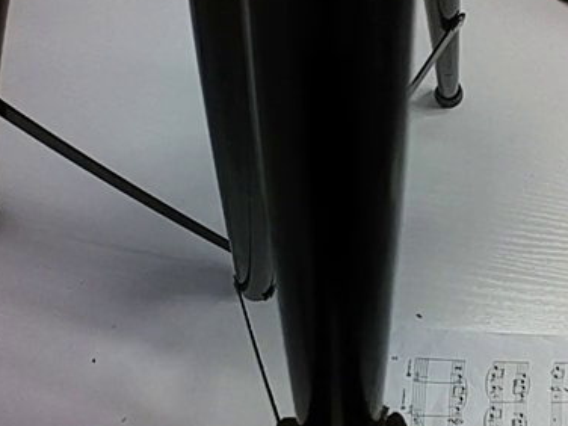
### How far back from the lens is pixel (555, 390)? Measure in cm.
about 25.9 cm

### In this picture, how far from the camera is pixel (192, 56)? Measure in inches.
about 13.1 in

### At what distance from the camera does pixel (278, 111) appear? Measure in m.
about 0.048 m

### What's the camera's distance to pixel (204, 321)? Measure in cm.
about 27.2 cm

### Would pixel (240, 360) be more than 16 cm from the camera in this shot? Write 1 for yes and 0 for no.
1

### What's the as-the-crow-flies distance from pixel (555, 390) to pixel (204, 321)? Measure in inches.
about 8.0 in

